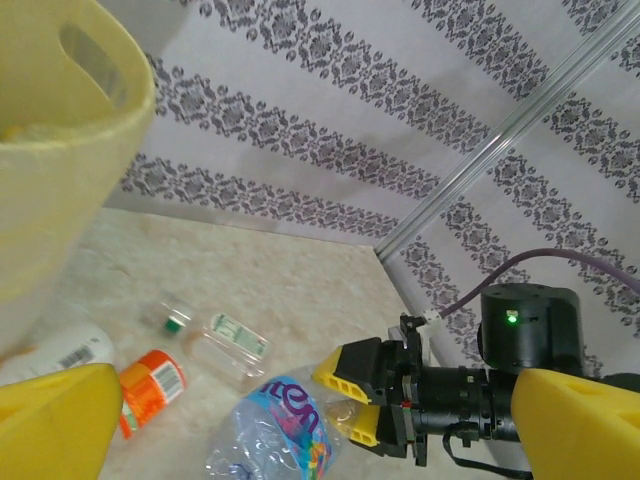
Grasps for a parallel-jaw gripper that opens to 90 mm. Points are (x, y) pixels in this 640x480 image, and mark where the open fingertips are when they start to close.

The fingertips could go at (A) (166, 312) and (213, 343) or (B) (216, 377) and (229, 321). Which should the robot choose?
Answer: B

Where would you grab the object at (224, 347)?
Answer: [[178, 348], [201, 308]]

